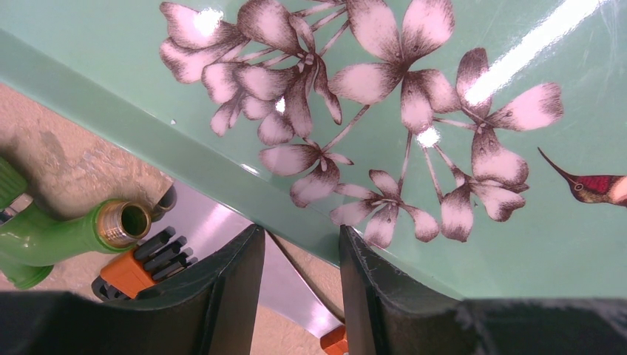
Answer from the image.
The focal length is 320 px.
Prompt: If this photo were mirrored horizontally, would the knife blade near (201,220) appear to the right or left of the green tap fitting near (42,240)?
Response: Left

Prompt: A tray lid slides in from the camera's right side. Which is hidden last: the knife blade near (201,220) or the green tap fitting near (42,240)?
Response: The green tap fitting

